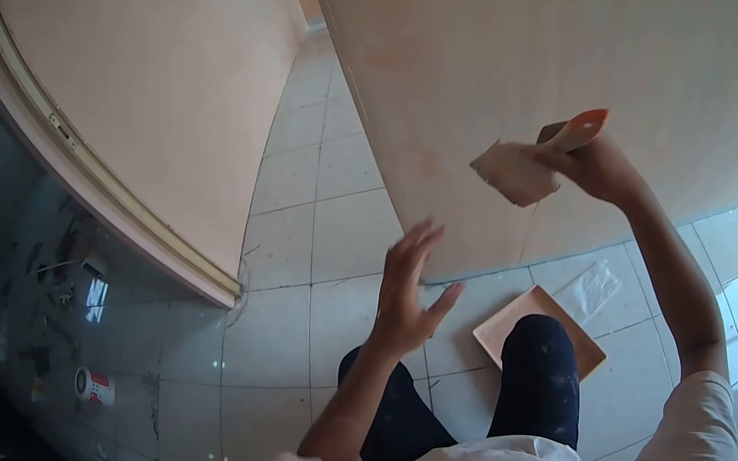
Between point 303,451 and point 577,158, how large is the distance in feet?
1.750

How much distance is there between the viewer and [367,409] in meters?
0.411

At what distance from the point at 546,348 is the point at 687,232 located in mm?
944

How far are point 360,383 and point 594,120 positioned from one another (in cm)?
40.6

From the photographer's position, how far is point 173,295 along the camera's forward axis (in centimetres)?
130.6

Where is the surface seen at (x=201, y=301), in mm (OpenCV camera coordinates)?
(-732, 307, 1284)

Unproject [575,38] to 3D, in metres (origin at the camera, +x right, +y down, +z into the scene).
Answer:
(0.308, -0.298, 0.371)

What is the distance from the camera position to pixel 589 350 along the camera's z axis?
0.831 metres

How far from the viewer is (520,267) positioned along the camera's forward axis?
3.273 feet

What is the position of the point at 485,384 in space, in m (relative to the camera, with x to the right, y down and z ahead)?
(0.320, 0.448, 0.832)

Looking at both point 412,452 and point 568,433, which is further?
point 412,452

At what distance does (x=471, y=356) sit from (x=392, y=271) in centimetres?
65.1

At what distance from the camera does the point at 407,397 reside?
2.035 ft

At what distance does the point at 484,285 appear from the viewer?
1015 mm

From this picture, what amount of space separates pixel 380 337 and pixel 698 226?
137.4 centimetres

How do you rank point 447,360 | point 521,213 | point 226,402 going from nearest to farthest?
point 521,213
point 447,360
point 226,402

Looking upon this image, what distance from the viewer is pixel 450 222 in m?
0.772

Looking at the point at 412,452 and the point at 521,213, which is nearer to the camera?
the point at 412,452

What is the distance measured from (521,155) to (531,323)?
18.58 inches

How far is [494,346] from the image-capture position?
2.871 ft

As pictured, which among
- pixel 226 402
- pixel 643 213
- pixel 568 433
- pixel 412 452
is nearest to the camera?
pixel 643 213

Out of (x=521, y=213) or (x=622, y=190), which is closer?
(x=622, y=190)

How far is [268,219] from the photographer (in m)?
1.436
